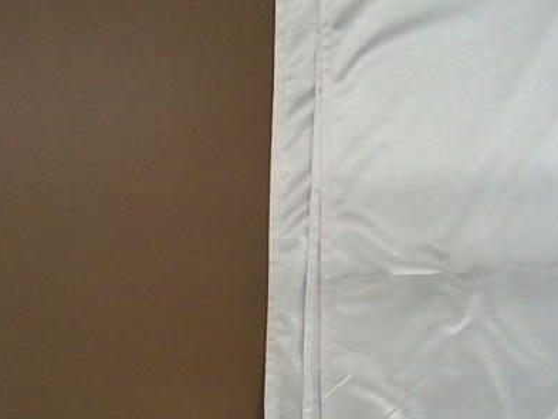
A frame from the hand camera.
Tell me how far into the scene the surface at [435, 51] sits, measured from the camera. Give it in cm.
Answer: Measured from the camera, the surface at [435, 51] is 57.5 centimeters away.
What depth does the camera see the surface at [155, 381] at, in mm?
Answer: The estimated depth of the surface at [155, 381] from the camera is 598 millimeters.
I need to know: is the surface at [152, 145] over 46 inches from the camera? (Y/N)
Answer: N
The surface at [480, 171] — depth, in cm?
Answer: Seen from the camera, the surface at [480, 171] lies at a depth of 59.4 centimeters.
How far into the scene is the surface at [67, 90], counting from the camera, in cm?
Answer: The distance from the camera to the surface at [67, 90] is 55.3 centimeters.
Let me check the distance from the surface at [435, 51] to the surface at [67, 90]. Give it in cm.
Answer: A string stretched from the surface at [435, 51] to the surface at [67, 90] would measure 37.3 centimeters.
